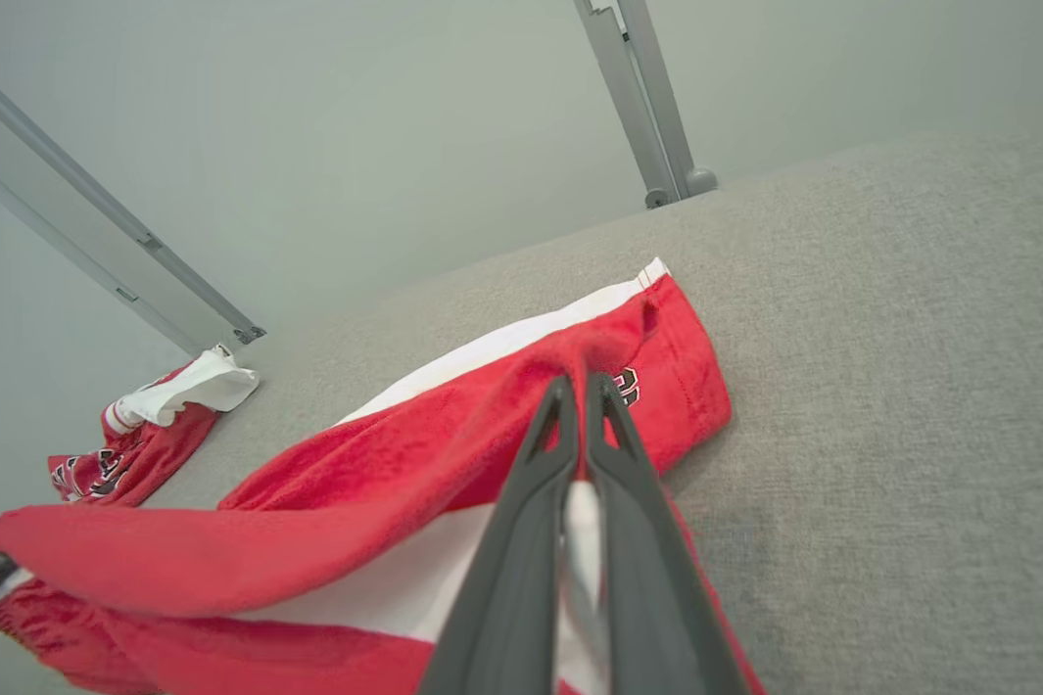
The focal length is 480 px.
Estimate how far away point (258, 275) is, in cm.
91.7
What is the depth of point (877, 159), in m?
0.291
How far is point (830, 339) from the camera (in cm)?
21.2
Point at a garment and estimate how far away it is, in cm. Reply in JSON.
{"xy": [158, 422], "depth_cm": 39.5}
